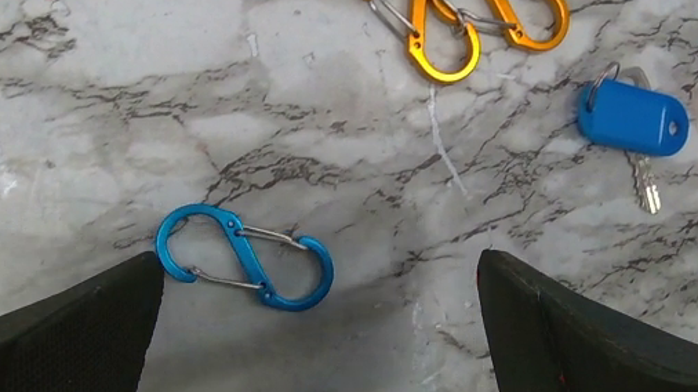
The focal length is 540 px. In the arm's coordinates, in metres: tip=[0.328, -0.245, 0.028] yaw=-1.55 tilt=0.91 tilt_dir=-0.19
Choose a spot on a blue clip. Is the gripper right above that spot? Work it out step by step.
Blue clip: pixel (244, 258)
Spot straight below the gripper: (309, 258)
Gap right in the picture ≈ -0.019 m
Gap up in the picture ≈ 0.000 m
Picture right, in the arm's axes = (cos(yaw), sin(yaw)) = (cos(-1.55), sin(-1.55)) = (0.021, -1.000)
Picture up, in the arm's axes = (-sin(yaw), cos(yaw)) = (1.000, 0.021)
Move = gap right × picture right + gap up × picture up = -0.019 × (0.021, -1.000) + 0.000 × (1.000, 0.021) = (0.000, 0.019) m
New position = tip + move = (0.328, -0.245) + (0.000, 0.019) = (0.328, -0.226) m
Distance to move = √(0.000² + 0.019²) = 0.019 m
Lined up (within 0.02 m)? 0.019 < 0.02, so yes
